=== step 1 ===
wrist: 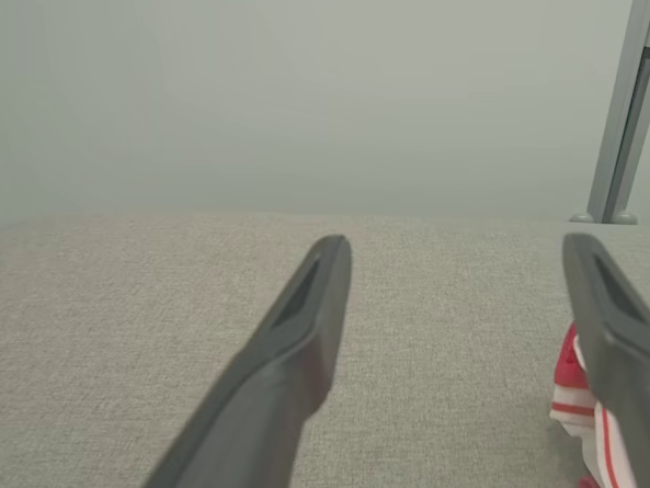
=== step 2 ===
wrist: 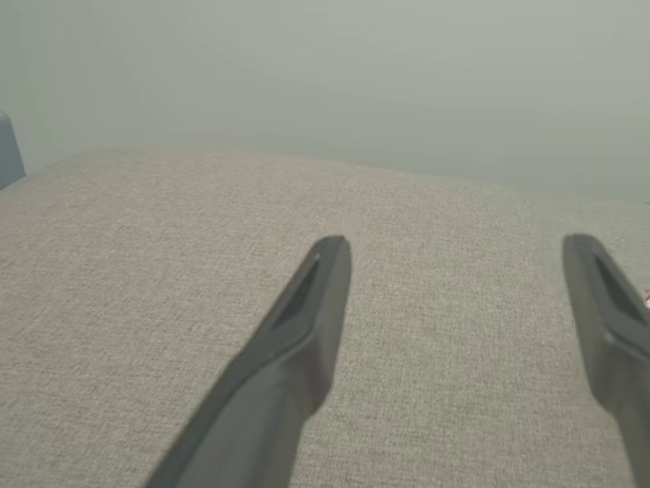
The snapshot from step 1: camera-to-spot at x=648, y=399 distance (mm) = 63
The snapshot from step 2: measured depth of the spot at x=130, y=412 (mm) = 245
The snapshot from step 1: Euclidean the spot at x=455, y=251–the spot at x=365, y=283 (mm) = 82
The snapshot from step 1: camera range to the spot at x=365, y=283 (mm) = 372
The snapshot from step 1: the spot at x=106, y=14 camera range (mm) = 710
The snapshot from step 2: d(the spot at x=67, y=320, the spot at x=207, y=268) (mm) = 69
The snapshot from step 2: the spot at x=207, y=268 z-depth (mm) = 327
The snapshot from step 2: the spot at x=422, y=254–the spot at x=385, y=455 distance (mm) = 143
